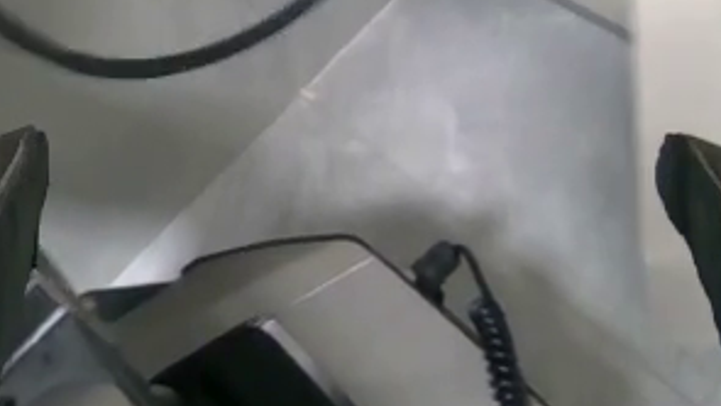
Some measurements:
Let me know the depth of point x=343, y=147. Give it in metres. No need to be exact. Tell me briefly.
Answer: The depth of point x=343, y=147 is 0.98 m.
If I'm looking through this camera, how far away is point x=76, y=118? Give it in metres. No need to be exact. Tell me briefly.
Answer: Point x=76, y=118 is at a depth of 0.82 m.
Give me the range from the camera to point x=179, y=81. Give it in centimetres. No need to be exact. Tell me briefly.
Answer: Measured from the camera, point x=179, y=81 is 87 cm away.
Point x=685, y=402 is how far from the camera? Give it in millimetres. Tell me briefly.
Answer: Point x=685, y=402 appears at a camera distance of 726 mm.
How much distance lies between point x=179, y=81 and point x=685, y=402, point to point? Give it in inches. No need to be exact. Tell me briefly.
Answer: The distance of point x=179, y=81 from point x=685, y=402 is about 23 in.
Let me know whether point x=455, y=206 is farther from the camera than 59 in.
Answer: Nope.
